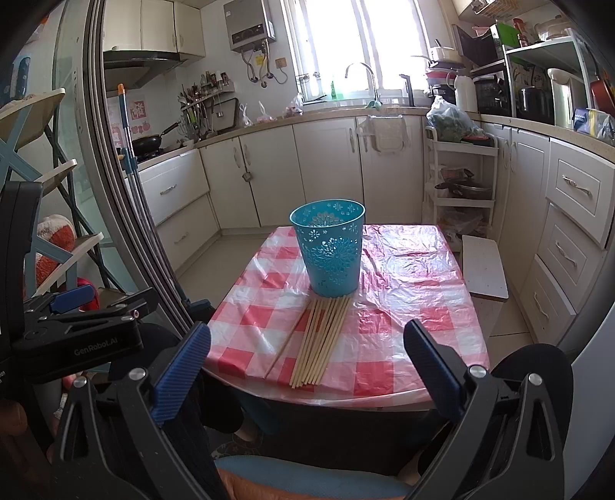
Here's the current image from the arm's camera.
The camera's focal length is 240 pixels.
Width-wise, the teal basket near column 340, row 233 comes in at 11 centimeters.
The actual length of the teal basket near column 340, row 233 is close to 19 centimeters.
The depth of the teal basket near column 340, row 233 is 38 centimeters.
